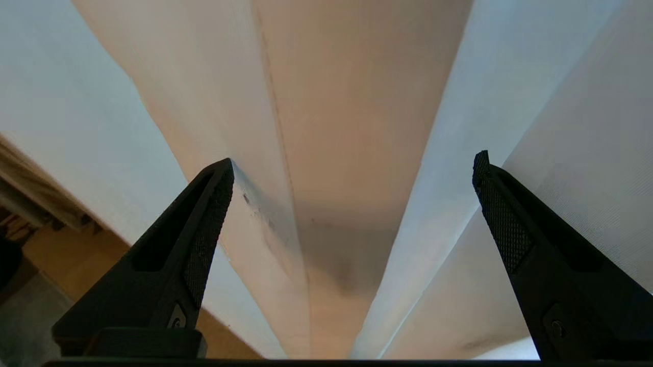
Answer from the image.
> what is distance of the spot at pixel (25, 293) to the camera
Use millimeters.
About 1271 millimeters.
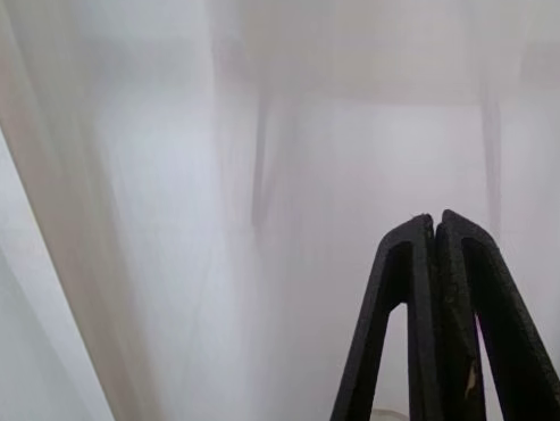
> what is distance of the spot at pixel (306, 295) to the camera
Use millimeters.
About 866 millimeters.
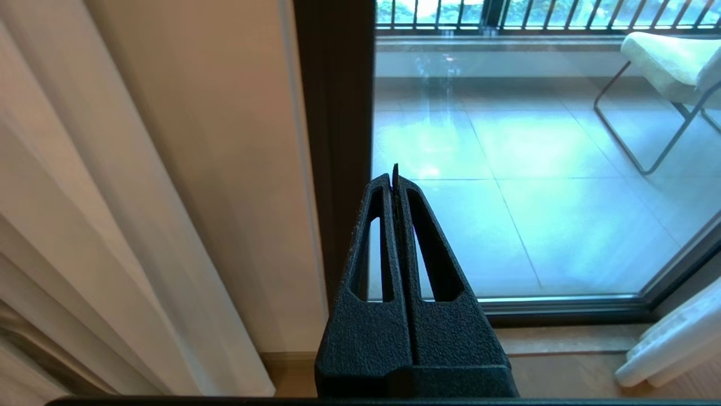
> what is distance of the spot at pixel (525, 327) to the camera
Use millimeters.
About 1116 millimeters.
